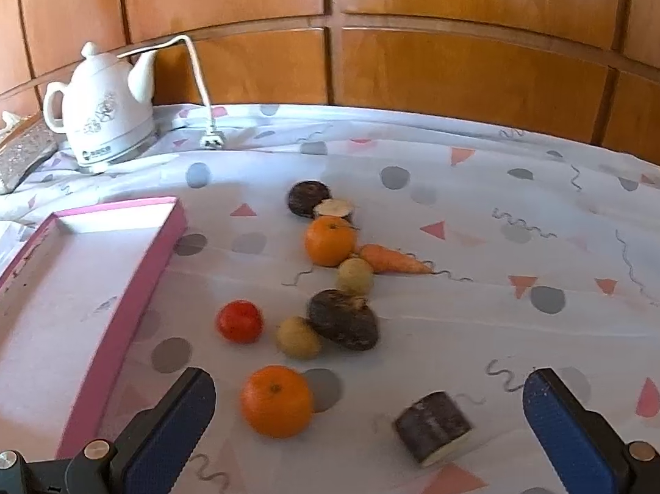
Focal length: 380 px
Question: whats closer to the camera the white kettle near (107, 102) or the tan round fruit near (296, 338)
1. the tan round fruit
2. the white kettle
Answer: 1

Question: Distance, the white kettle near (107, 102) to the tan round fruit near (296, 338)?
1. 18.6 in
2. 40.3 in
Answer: 1

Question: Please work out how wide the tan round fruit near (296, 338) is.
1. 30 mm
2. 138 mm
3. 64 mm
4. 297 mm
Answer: 1

